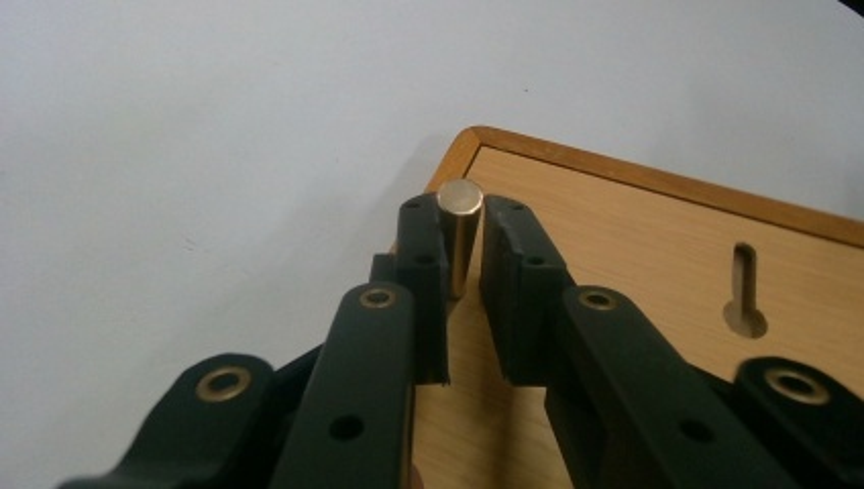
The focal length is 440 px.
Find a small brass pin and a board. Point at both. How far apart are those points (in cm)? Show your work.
Small brass pin: pixel (459, 231), depth ≈ 9.4 cm
Board: pixel (653, 253), depth ≈ 11.7 cm
Gap across the image ≈ 5.3 cm
Depth gap = 11.7 − 9.4 = 2.3 cm
Distance = √(gap across the image² + depth gap²) = √(5.3² + 2.3²) = 5.8 cm
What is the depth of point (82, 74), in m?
0.14
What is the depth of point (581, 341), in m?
0.06
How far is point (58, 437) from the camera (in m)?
0.10
